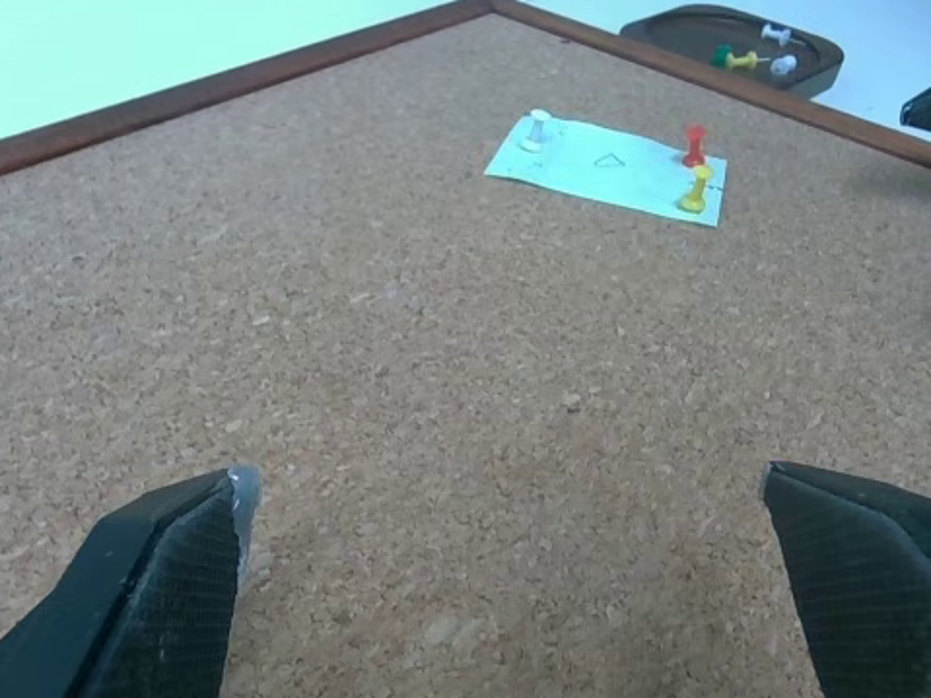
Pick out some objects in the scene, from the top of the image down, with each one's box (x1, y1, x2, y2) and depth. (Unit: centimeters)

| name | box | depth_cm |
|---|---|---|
| dark brown tray | [620, 4, 844, 97] | 36.2 |
| light green paper note | [486, 115, 727, 227] | 25.7 |
| red push pin | [682, 124, 706, 167] | 25.5 |
| yellow push pin | [678, 165, 713, 214] | 23.6 |

